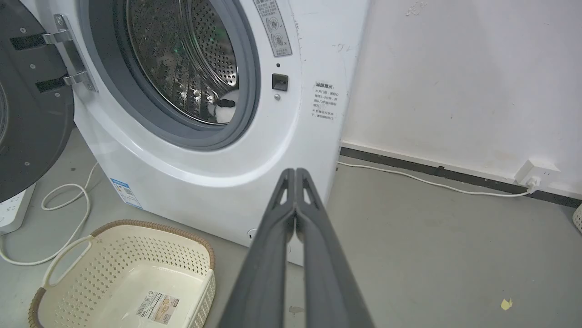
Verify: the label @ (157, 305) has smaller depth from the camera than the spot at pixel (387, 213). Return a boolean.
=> true
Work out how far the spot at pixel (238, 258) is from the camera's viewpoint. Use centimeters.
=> 60 centimeters
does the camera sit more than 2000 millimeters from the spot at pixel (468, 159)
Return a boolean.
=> false
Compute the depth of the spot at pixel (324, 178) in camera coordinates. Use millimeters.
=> 359 millimeters
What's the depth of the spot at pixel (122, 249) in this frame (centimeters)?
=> 53 centimeters
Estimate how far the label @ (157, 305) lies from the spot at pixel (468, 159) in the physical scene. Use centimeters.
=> 105 centimeters
